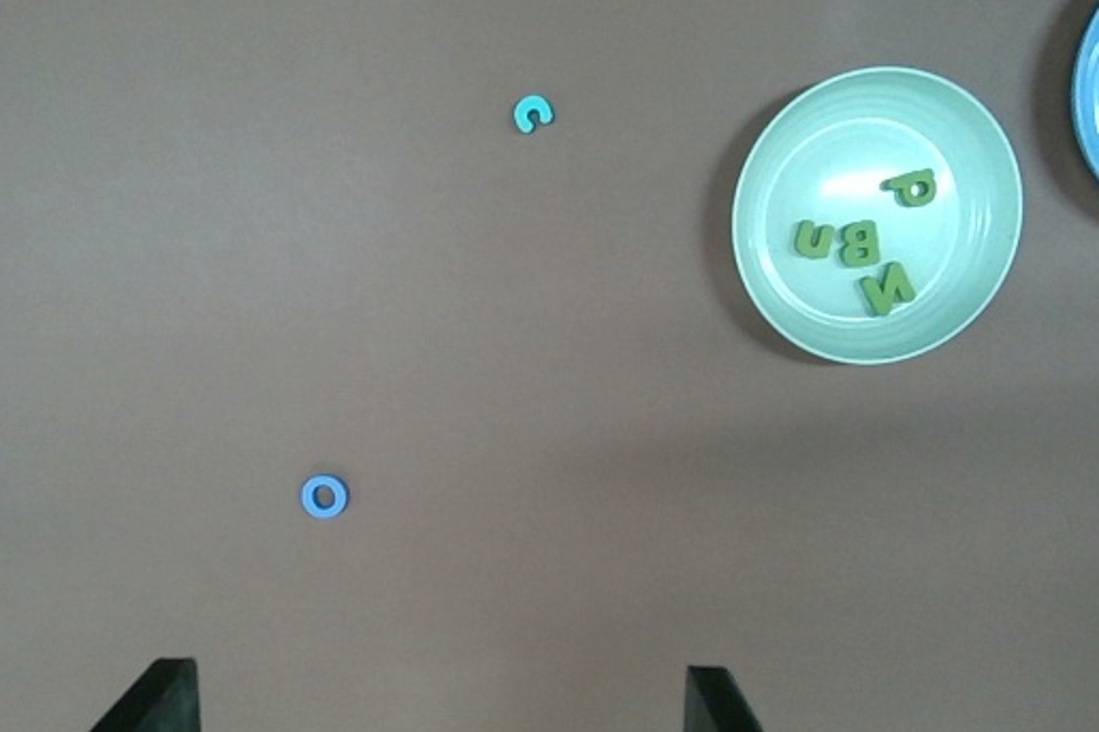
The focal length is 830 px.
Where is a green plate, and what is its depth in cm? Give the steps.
Location: (875, 225)
Edges: (877, 69), (877, 361)
Span in pixels = 361 - 69 = 292 px
Real span ~ 19.6 cm
Distance from the camera = focal length * real span / span in pixels = 830 * 19.6 / 292 = 55.7 cm
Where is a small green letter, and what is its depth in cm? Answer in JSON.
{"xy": [895, 289], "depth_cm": 57.9}
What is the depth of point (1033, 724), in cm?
64.3
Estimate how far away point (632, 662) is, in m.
0.636
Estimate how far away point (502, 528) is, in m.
0.619
